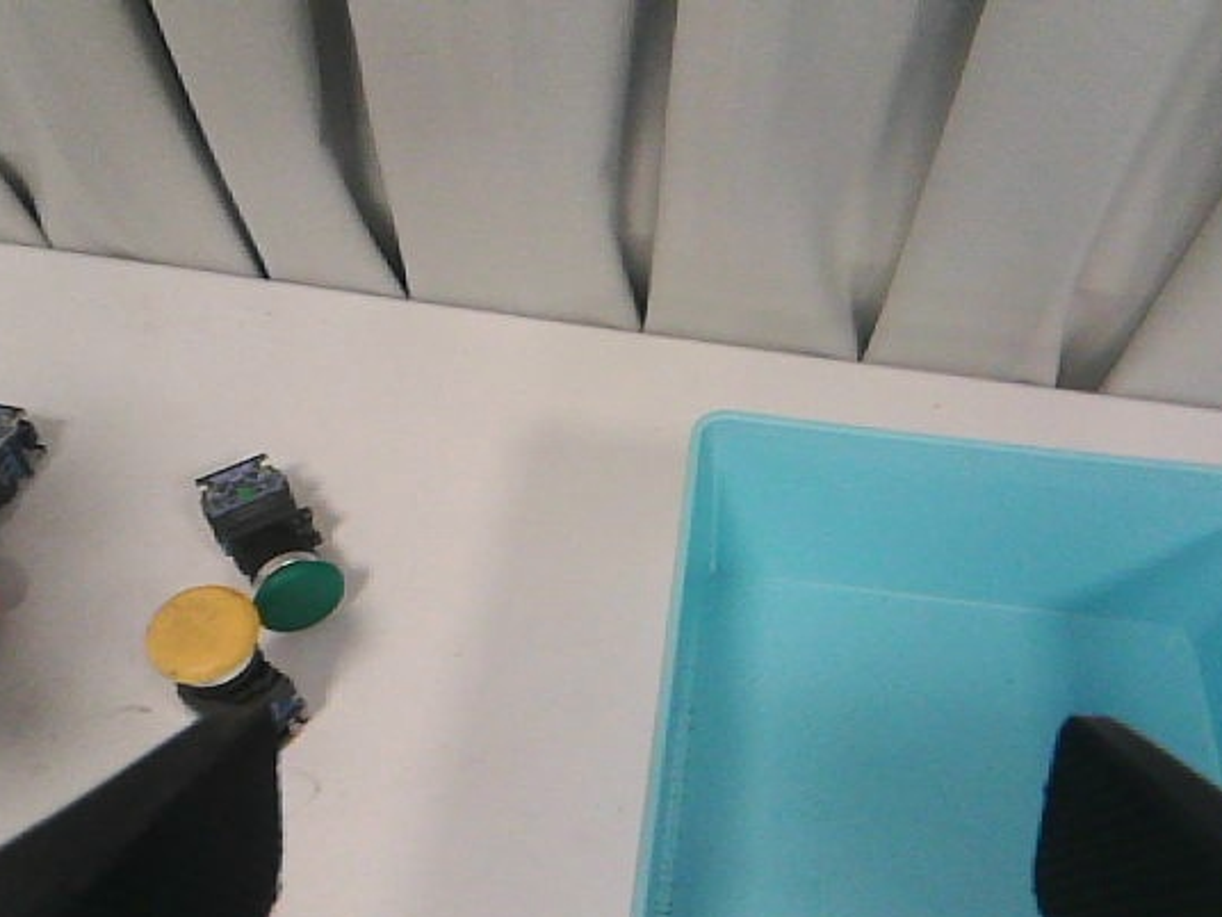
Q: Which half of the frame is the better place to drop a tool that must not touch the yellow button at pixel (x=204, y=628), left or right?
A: right
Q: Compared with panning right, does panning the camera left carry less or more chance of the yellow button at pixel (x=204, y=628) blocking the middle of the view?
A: more
